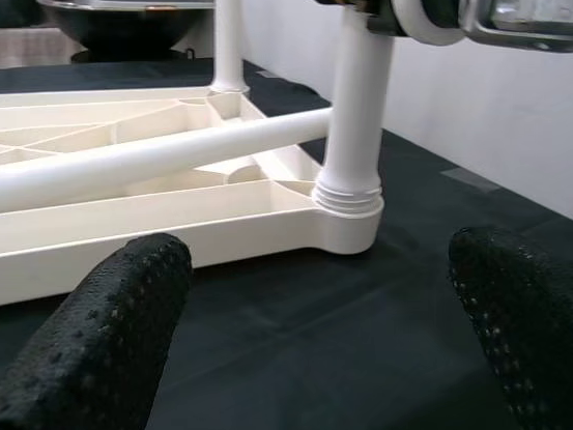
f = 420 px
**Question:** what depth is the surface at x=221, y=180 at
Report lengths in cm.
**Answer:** Its depth is about 34.8 cm.

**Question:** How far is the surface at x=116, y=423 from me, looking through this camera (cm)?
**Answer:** Roughly 6.4 cm from the viewpoint.

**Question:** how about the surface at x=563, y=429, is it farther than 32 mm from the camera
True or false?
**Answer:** True

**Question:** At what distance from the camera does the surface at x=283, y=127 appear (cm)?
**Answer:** Around 34.5 cm.

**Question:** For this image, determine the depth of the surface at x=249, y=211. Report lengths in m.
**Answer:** About 0.325 m.

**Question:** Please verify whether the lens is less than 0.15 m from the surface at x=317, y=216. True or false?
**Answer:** False

